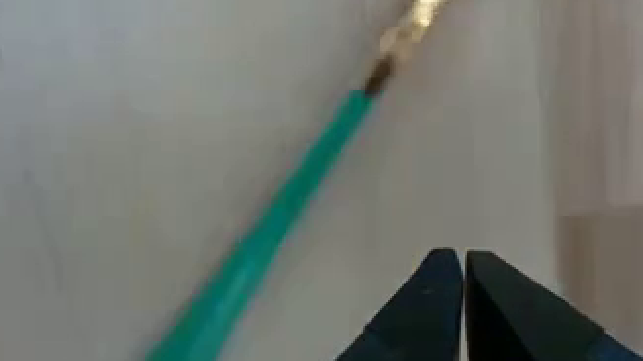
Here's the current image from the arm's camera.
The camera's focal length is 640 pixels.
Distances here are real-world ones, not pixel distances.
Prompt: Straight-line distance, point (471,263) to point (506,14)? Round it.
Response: 0.06 metres.

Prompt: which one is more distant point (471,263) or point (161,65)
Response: Point (161,65).

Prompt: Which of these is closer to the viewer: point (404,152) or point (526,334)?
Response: Point (526,334).

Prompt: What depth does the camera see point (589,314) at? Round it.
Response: 0.14 metres.

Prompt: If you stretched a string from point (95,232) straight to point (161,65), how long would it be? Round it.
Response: 0.04 metres.

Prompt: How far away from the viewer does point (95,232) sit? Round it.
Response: 0.13 metres.

